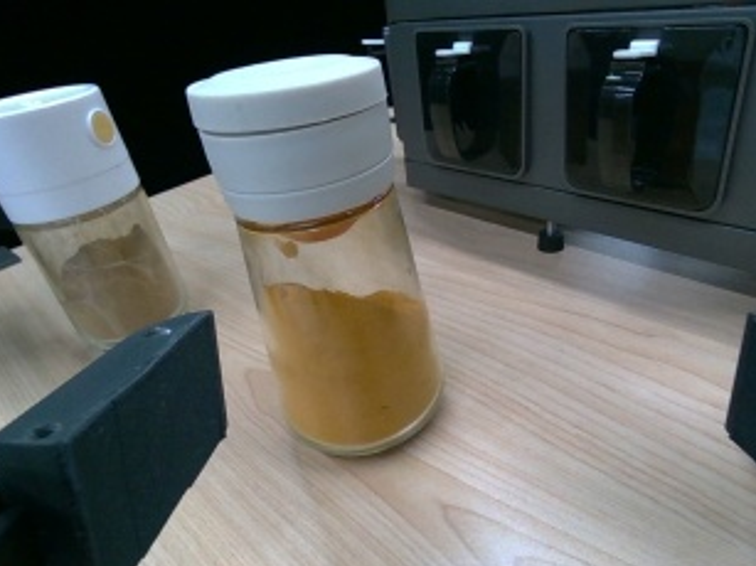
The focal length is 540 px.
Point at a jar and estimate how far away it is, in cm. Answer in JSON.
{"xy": [291, 119], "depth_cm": 13.5}
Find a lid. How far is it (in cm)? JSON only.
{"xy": [38, 141], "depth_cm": 21.7}
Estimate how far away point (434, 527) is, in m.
0.168
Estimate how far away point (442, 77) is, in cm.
28.4
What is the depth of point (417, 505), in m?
0.176
